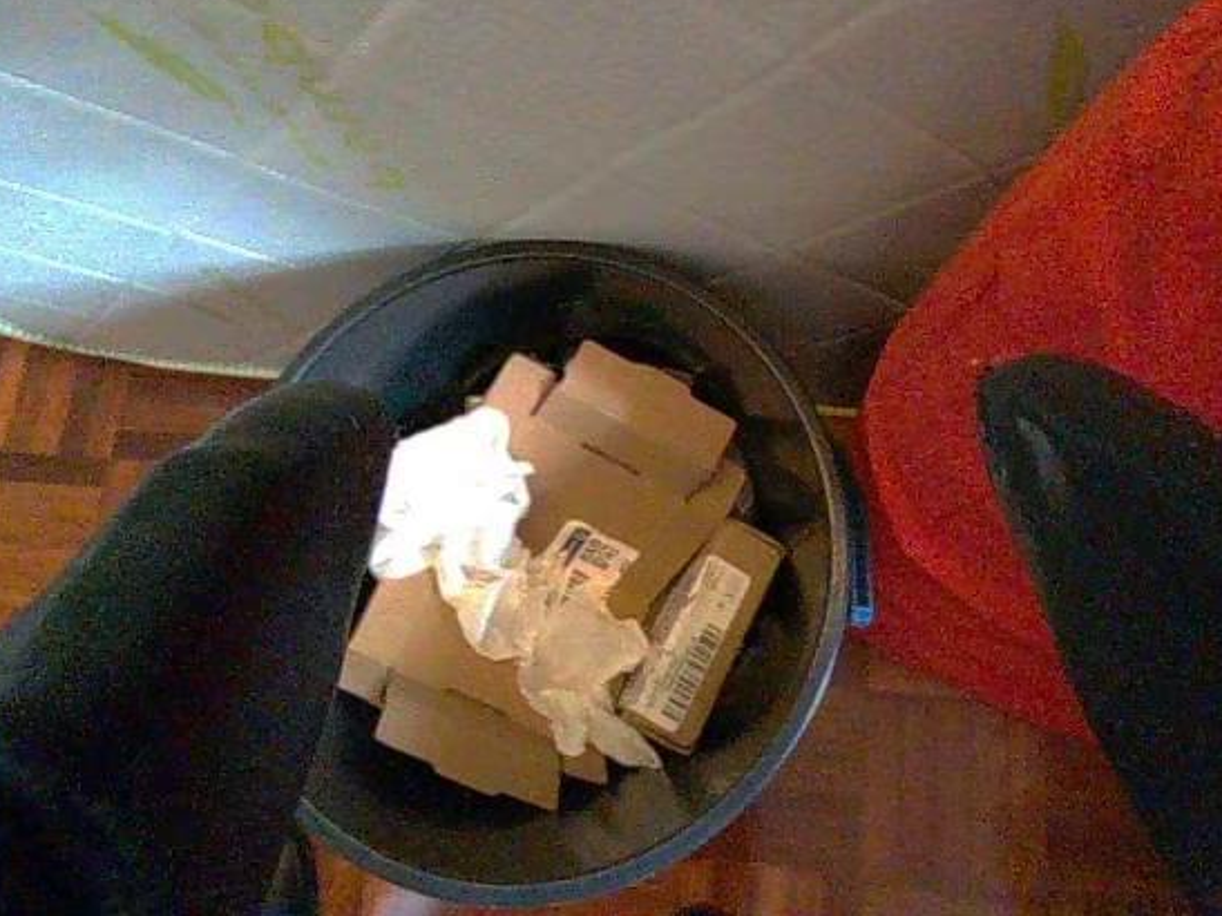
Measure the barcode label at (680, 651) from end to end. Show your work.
Actual size: about 9.7 cm
Opposite edges: (648, 723), (723, 560)
Size in the image = sqrt((723 - 648)^2 + (723 - 560)^2) = 179 px
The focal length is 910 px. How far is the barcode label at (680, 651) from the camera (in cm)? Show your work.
Depth = focal length * actual size / size in the image = 910 * 9.7 / 179 = 49.3 cm
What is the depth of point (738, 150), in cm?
33.3
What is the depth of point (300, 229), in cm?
41.8
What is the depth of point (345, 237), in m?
0.43
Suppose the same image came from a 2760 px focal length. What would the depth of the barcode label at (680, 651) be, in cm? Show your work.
Depth = focal length * actual size / size in the image = 2760 * 9.7 / 179 = 149.6 cm
